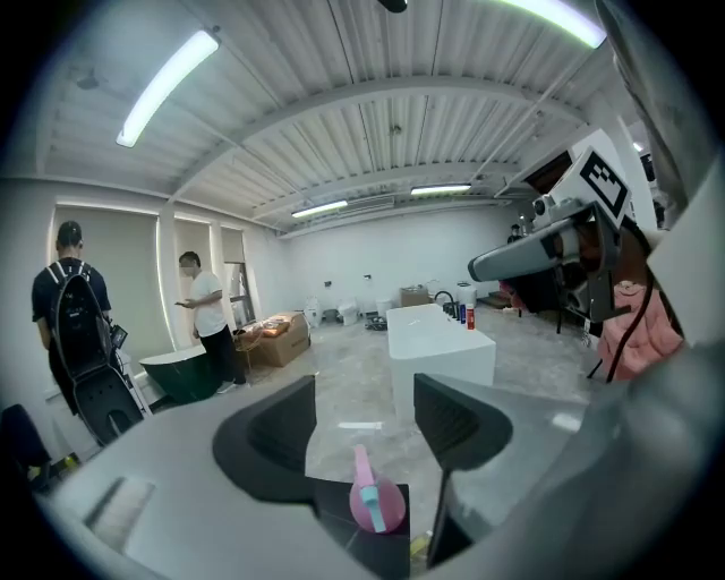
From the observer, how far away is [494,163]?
7.218 ft

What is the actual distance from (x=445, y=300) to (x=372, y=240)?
245.1 cm

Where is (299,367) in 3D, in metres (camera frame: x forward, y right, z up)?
(2.179, -0.900, -1.056)

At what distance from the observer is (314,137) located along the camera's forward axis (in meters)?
1.601

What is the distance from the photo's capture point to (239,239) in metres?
3.156

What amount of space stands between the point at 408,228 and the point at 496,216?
8.122ft

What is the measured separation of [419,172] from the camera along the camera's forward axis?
246.2 cm

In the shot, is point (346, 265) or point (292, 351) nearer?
point (292, 351)

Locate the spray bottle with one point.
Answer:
(374, 502)

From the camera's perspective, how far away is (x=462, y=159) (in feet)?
7.303

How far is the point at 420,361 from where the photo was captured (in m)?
1.026

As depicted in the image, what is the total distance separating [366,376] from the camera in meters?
1.821

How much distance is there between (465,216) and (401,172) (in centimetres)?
234.5

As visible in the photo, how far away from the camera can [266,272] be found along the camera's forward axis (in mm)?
3766

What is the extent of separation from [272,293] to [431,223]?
14.103ft

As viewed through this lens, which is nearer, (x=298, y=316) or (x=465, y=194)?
(x=298, y=316)

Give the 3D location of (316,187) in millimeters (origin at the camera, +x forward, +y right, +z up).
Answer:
(2767, -869, 1905)

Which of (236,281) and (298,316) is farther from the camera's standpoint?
(236,281)
